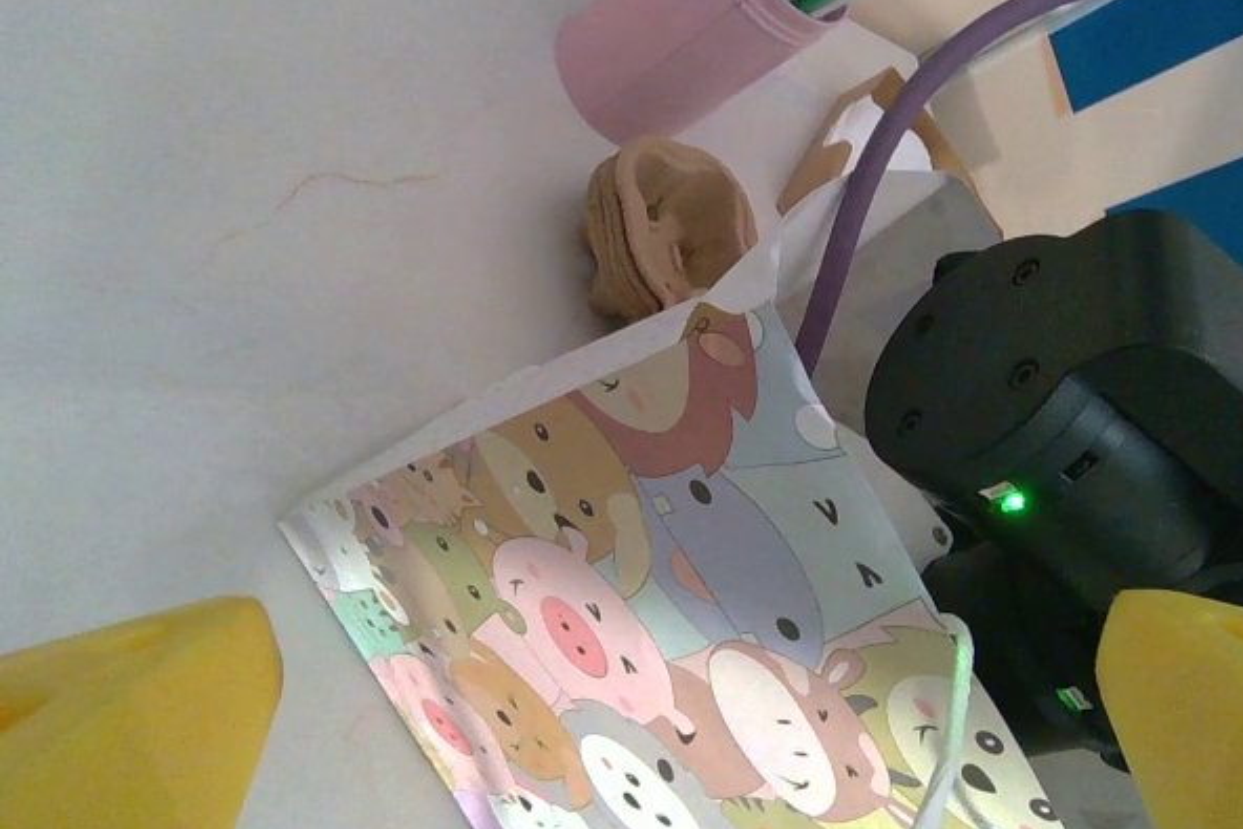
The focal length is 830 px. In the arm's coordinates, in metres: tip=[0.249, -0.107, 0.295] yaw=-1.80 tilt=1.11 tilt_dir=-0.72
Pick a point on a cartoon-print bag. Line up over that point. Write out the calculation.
Cartoon-print bag: pixel (637, 607)
Spot straight below the gripper: (122, 706)
Gap right in the picture ≈ 0.075 m
Gap up in the picture ≈ 0.019 m
Picture right, in the arm's axes = (cos(yaw), sin(yaw)) = (cos(-1.80), sin(-1.80)) = (-0.227, -0.974)
Picture up, in the arm's axes = (-sin(yaw), cos(yaw)) = (0.974, -0.227)
Move = gap right × picture right + gap up × picture up = 0.075 × (-0.227, -0.974) + 0.019 × (0.974, -0.227) = (0.001, -0.077) m
Goal = tip + move = (0.249, -0.107) + (0.001, -0.077) = (0.250, -0.184) m
Length of the move = √(0.001² + (-0.077)²) = 0.077 m
Lined up before the move (within 0.02 m)? 0.077 ≥ 0.02, so no
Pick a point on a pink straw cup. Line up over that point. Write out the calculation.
Pink straw cup: pixel (687, 26)
Spot straight below the gripper: (122, 706)
Gap right in the picture ≈ 0.167 m
Gap up in the picture ≈ 0.347 m
Picture right, in the arm's axes = (cos(yaw), sin(yaw)) = (cos(-1.80), sin(-1.80)) = (-0.227, -0.974)
Picture up, in the arm's axes = (-sin(yaw), cos(yaw)) = (0.974, -0.227)
Move = gap right × picture right + gap up × picture up = 0.167 × (-0.227, -0.974) + 0.347 × (0.974, -0.227) = (0.300, -0.241) m
Goal = tip + move = (0.249, -0.107) + (0.300, -0.241) = (0.549, -0.348) m
Length of the move = √(0.300² + (-0.241)²) = 0.385 m
Lined up before the move (within 0.02 m)? 0.385 ≥ 0.02, so no
